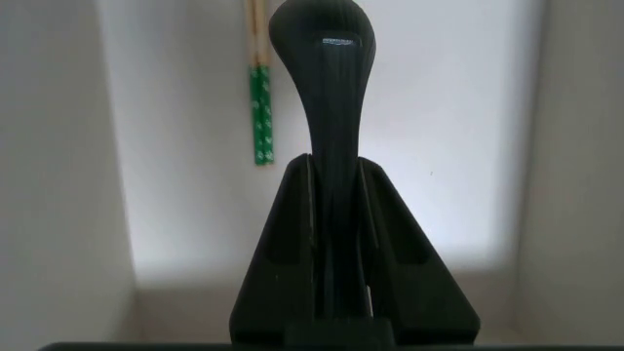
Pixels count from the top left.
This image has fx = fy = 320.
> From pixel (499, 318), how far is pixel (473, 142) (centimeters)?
17.8
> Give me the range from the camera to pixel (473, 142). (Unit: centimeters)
24.9
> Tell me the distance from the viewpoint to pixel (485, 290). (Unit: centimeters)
29.3
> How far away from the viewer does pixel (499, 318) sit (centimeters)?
30.1
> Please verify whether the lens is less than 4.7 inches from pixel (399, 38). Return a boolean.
false
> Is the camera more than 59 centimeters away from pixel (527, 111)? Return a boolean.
false
